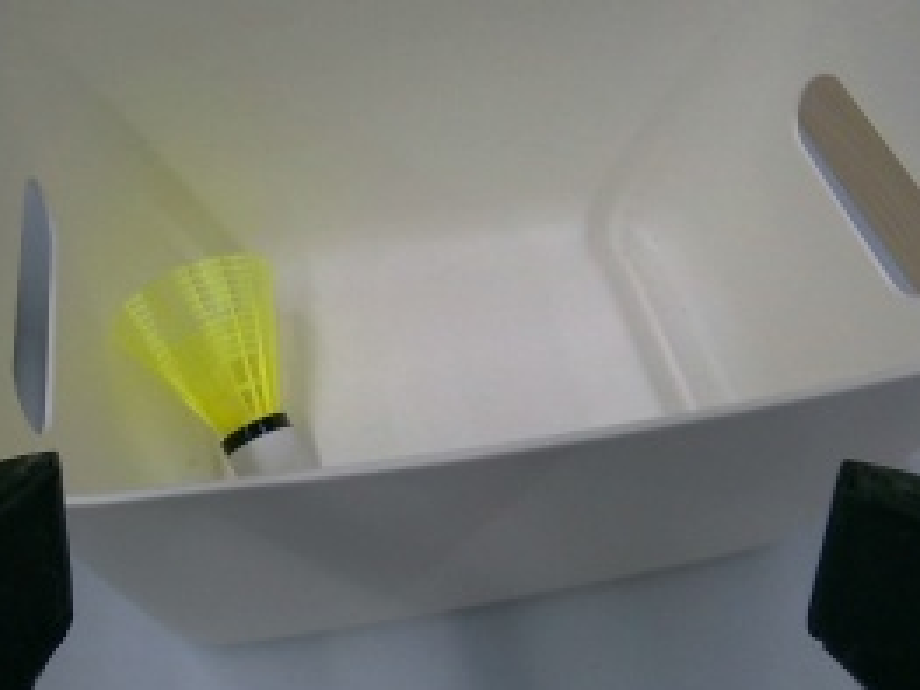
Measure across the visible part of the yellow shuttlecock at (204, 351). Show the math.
Actual span ≈ 7.0 cm
Endpoints: (185, 266), (228, 458)
Apparent span = √((228 − 185)² + (458 − 266)²) = 197 px
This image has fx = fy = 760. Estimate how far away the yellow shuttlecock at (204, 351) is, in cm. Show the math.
Depth = focal length × actual span / apparent span = 760 × 7.0 / 197 = 27.0 cm
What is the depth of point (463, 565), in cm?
20.1
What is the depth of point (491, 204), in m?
0.33
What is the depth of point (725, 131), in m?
0.28
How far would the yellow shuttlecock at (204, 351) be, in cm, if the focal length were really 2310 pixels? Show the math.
Depth = focal length × actual span / apparent span = 2310 × 7.0 / 197 = 82.1 cm
